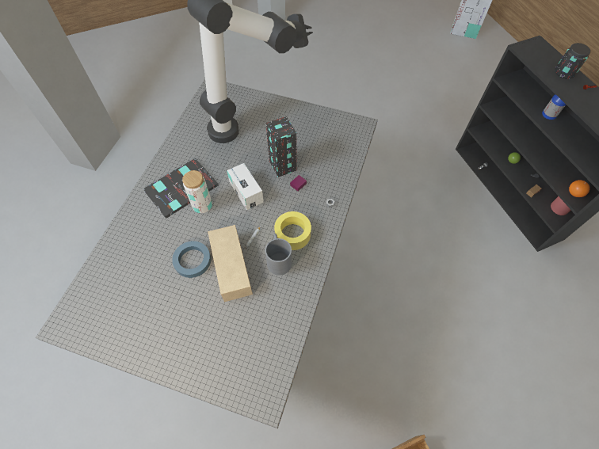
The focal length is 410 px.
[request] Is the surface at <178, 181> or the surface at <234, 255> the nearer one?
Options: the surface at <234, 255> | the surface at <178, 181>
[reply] the surface at <234, 255>
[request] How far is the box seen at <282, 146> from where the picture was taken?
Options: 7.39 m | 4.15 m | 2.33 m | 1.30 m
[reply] 1.30 m
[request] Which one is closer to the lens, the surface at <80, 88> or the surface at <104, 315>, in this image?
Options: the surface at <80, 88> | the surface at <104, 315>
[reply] the surface at <104, 315>
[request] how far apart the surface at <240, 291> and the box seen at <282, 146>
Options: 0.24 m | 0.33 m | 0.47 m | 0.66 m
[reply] 0.47 m
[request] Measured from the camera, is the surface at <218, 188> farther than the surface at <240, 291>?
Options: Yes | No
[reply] Yes
